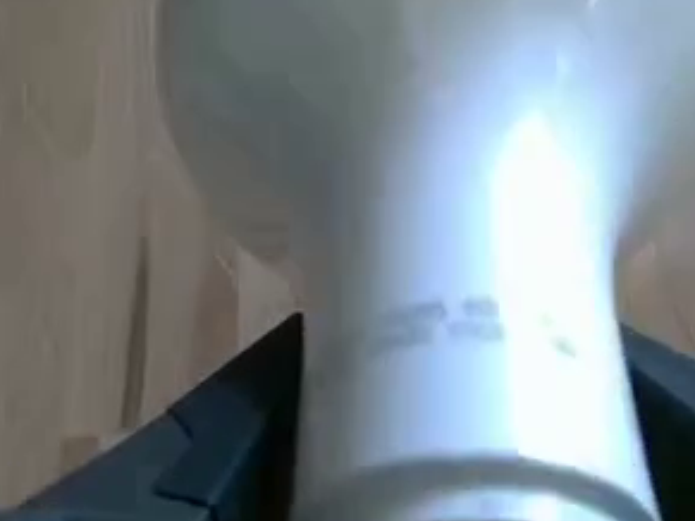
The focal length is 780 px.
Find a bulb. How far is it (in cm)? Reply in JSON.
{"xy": [452, 5], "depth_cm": 8.3}
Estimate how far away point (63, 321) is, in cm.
18.1
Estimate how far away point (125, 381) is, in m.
0.169
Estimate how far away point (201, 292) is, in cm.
17.4
